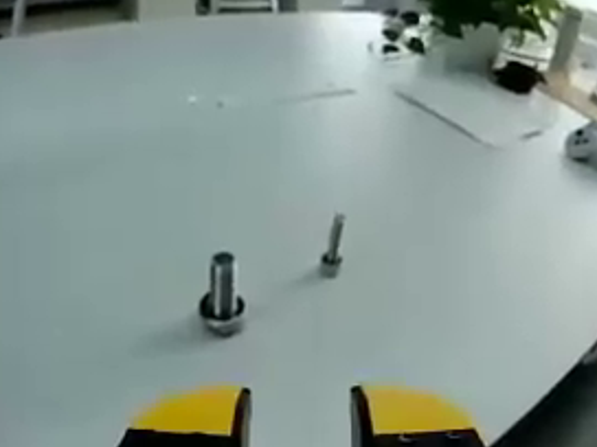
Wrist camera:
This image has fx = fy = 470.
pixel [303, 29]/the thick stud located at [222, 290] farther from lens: pixel [303, 29]
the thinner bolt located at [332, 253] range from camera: 42.1 cm
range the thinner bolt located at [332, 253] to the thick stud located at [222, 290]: 12.4 cm
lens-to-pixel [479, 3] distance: 93.7 cm
